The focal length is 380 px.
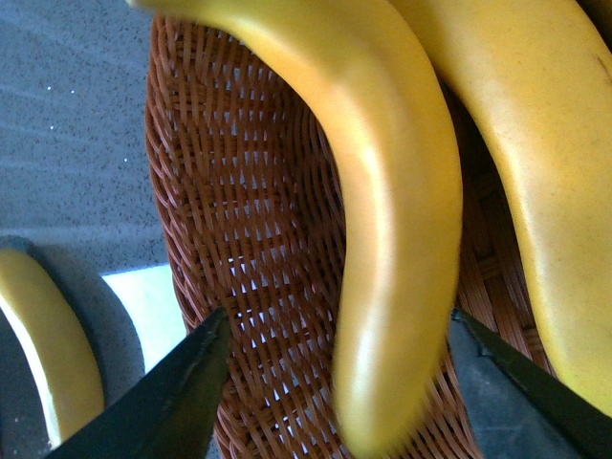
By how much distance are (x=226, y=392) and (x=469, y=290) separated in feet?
0.351

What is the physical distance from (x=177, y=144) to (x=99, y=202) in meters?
0.159

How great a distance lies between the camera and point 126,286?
0.914 feet

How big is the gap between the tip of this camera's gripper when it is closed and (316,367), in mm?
87

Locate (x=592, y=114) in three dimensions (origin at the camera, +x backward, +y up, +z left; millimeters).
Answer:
(-96, 30, -73)

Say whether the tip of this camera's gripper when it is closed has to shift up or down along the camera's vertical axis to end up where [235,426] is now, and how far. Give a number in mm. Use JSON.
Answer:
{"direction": "down", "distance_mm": 55}

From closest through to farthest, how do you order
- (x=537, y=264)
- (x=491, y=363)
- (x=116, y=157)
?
(x=491, y=363), (x=537, y=264), (x=116, y=157)

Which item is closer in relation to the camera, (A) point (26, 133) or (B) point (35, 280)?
(B) point (35, 280)

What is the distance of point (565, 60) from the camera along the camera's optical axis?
0.098 metres

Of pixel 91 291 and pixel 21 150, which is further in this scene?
pixel 21 150

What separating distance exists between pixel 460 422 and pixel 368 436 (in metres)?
0.052

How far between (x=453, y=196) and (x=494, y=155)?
18mm

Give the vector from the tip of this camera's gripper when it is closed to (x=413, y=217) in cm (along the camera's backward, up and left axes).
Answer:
(-0.9, 2.7, -2.3)

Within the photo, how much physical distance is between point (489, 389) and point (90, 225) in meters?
0.301

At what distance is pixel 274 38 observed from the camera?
0.108 m

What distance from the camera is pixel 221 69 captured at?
0.566 ft

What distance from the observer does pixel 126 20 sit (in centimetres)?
26.5

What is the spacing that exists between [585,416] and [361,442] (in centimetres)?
8.6

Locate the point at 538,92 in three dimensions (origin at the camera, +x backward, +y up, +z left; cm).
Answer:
(-10.0, 3.8, -6.2)

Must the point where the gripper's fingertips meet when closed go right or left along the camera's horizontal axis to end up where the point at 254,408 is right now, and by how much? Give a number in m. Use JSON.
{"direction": "left", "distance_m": 0.029}

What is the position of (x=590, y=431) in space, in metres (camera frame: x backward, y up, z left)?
(-0.061, -0.032, -0.046)

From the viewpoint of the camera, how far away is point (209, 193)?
17.1 cm

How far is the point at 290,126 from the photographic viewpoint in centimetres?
18.9

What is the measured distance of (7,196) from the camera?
0.353 meters

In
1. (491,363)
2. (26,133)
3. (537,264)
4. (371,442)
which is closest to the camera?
(491,363)

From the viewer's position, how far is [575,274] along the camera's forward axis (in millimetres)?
101
